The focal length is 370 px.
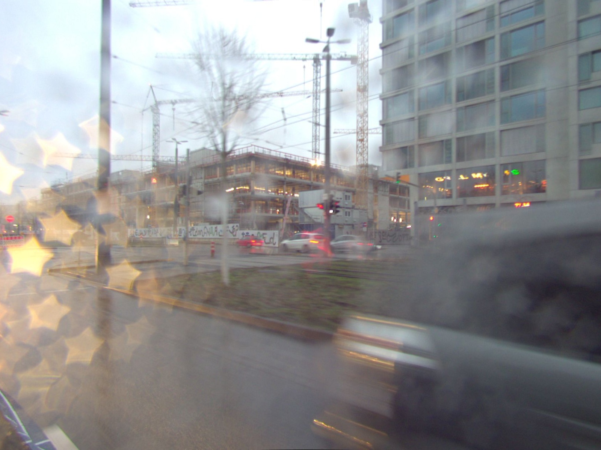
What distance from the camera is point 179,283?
1057 centimetres

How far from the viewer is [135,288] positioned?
9511 mm

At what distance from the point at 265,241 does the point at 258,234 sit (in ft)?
6.37

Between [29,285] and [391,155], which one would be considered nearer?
[29,285]

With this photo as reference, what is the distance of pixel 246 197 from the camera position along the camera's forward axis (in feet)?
229

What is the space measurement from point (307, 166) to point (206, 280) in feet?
228

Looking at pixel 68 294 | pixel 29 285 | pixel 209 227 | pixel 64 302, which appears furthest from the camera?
pixel 209 227

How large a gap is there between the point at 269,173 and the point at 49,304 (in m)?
65.3

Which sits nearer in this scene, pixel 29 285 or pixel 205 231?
pixel 29 285

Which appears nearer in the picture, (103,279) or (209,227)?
(103,279)

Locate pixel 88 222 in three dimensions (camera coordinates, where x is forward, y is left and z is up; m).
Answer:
(70.28, 39.18, 0.53)

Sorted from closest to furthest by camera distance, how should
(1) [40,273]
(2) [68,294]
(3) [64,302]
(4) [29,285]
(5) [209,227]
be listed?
(3) [64,302] → (2) [68,294] → (4) [29,285] → (1) [40,273] → (5) [209,227]

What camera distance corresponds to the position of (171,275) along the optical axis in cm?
1230

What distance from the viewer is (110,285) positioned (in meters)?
10.7

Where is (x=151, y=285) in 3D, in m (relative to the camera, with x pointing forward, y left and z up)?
(9.93, 3.91, -1.55)

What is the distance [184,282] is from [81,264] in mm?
7776

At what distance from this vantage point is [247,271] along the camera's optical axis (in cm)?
1308

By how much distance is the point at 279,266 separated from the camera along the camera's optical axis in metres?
15.0

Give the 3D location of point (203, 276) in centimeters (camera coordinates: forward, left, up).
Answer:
(1202, 308, -161)

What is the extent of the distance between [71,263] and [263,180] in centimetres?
5606

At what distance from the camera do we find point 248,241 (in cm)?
4396

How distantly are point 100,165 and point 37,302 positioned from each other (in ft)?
19.2

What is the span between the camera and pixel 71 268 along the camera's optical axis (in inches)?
577
